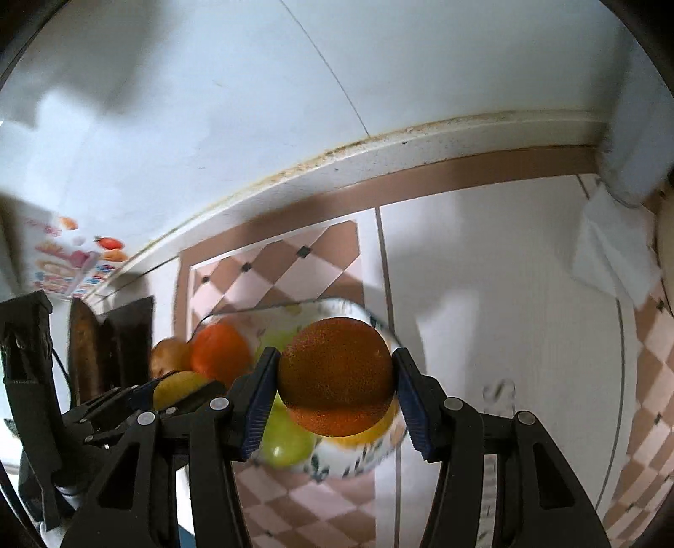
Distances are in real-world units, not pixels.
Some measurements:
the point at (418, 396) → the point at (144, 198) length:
0.340 m.
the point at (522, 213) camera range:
0.182 m.
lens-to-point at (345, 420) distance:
0.093 m.
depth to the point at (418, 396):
0.078 m.
